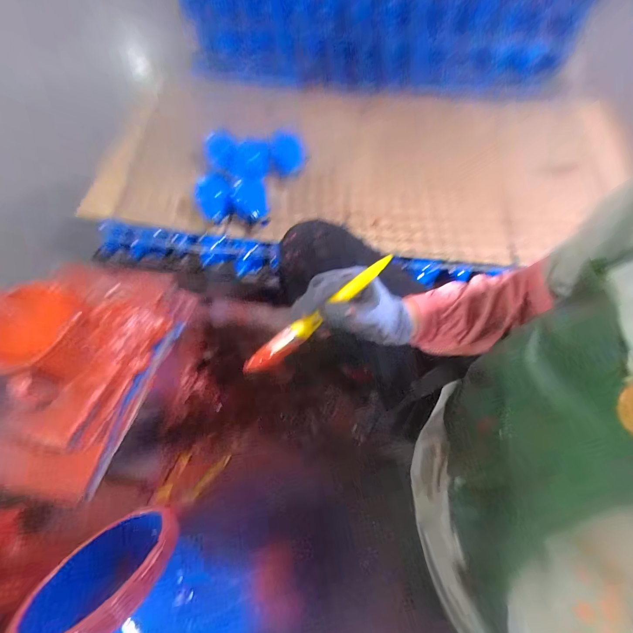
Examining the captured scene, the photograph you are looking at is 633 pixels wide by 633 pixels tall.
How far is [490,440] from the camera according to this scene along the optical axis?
27.4 cm

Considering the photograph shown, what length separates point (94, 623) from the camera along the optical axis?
5.66 inches

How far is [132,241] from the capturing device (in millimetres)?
766

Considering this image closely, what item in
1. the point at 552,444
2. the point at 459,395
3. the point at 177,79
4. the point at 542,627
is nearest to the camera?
the point at 542,627

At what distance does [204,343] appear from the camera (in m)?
0.80

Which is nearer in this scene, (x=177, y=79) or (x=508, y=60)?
(x=177, y=79)

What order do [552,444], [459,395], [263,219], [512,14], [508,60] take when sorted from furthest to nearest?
[508,60] → [512,14] → [263,219] → [459,395] → [552,444]

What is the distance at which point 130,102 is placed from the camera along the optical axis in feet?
1.81

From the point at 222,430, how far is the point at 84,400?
347 mm

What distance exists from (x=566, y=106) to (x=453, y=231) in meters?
0.51

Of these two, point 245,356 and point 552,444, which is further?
point 245,356

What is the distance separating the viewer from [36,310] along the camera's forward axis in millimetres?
483

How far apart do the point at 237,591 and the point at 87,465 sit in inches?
12.31

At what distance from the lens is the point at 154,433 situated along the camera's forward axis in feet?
2.35

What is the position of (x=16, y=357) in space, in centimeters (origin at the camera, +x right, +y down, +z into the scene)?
(-43.5, 5.9, 47.9)

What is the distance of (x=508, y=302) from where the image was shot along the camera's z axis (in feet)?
1.28

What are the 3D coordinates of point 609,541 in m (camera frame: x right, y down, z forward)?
(0.152, 0.117, 0.171)

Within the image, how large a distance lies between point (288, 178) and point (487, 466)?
0.75 m

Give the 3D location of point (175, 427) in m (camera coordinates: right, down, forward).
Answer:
(-0.316, 0.247, 0.738)

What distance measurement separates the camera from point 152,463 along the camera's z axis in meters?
0.70

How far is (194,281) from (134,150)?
12.58 inches

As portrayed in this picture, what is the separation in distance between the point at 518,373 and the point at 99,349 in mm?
552

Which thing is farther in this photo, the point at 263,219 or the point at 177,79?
the point at 263,219
